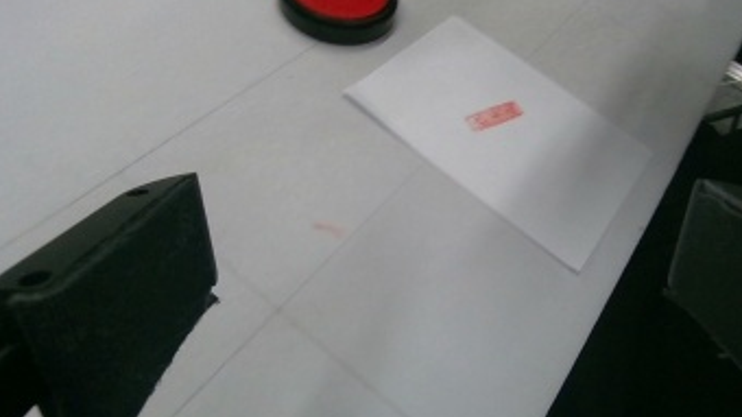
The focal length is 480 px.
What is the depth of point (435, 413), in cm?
18.0
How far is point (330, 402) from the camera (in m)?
0.174
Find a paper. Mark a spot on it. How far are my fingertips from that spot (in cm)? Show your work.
Where the fingertips would meet: pixel (431, 217), depth ≈ 10.8 cm
Paper: pixel (551, 164), depth ≈ 25.3 cm
Ahead = object depth - fingertip depth = 25.3 - 10.8 = 14.5 cm
Right of the fingertips ≈ 7.0 cm
Down from the fingertips ≈ -3.5 cm
Straight-line distance = √(ahead² + right² + down²) = √(14.5² + 7.0² + (-3.5)²) = 16.5 cm
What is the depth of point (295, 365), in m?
0.177
